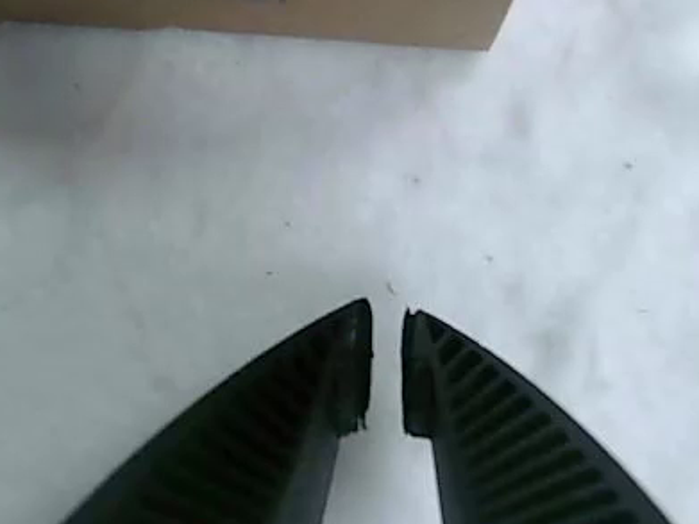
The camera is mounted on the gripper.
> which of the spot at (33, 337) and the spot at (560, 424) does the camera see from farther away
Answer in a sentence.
For the spot at (33, 337) versus the spot at (560, 424), the deeper object is the spot at (33, 337).
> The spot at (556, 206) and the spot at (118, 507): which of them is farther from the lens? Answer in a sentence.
Looking at the spot at (556, 206) and the spot at (118, 507), the one further back is the spot at (556, 206).
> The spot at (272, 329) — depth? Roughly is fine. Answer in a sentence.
From the look of it, the spot at (272, 329) is 0.15 metres from the camera.
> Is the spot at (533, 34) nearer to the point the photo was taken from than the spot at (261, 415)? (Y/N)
N
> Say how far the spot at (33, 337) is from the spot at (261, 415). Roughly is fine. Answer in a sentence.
The Euclidean distance from the spot at (33, 337) to the spot at (261, 415) measures 0.06 metres.
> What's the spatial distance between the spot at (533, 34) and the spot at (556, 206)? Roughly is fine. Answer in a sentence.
distance from the spot at (533, 34) to the spot at (556, 206) is roughly 0.03 metres
